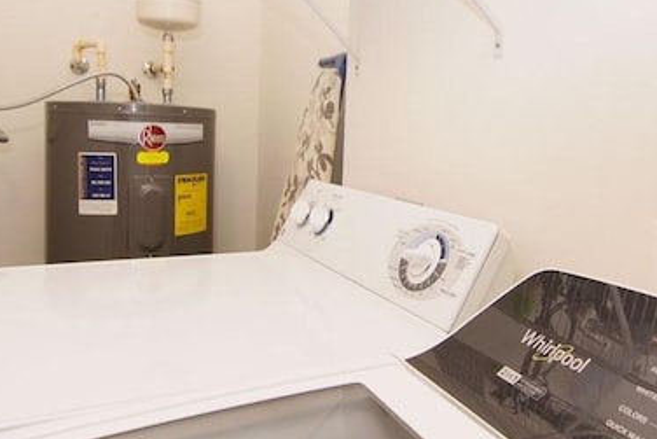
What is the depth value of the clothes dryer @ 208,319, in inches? 36.3 inches
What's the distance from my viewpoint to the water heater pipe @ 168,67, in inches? 78.6 inches
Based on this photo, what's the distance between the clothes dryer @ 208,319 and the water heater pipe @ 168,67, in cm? 126.0 centimetres
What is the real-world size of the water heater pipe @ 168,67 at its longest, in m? 0.205 metres
